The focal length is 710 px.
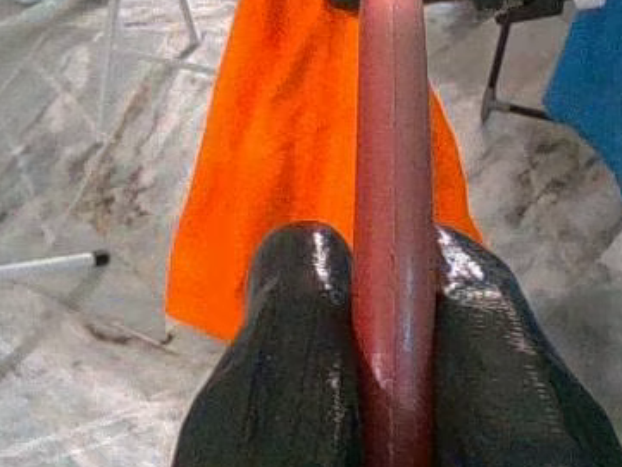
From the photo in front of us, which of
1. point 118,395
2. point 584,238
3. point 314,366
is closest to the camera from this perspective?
point 314,366

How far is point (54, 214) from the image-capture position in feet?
4.047

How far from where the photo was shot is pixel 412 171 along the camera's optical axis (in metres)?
0.078

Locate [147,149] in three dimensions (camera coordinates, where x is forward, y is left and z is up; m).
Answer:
(1.361, 0.315, 0.163)

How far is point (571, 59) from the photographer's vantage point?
3.472 ft

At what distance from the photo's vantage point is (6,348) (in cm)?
104.0

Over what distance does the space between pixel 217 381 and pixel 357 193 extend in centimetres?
2.7

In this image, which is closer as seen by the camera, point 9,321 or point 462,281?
point 462,281

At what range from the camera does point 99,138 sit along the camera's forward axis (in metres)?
1.382

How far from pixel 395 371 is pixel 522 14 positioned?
286mm

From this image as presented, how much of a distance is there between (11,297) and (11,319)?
0.044 meters

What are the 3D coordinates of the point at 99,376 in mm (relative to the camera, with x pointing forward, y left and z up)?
(1007, 300, -203)

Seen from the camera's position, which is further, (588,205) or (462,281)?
(588,205)

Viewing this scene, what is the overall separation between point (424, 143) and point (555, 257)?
1160 millimetres

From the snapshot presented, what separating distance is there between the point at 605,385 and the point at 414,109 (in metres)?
1.029

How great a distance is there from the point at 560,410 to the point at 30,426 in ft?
3.309

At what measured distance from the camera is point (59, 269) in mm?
1095

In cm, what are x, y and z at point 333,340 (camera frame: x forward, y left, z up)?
(6.8, -0.2, -1.0)

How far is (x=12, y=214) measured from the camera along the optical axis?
4.048 feet

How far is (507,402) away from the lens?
6.1 centimetres

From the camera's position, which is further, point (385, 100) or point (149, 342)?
point (149, 342)

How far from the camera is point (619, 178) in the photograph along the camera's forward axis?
1078mm

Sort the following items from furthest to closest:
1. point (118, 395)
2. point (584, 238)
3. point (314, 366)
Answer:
point (584, 238) > point (118, 395) > point (314, 366)
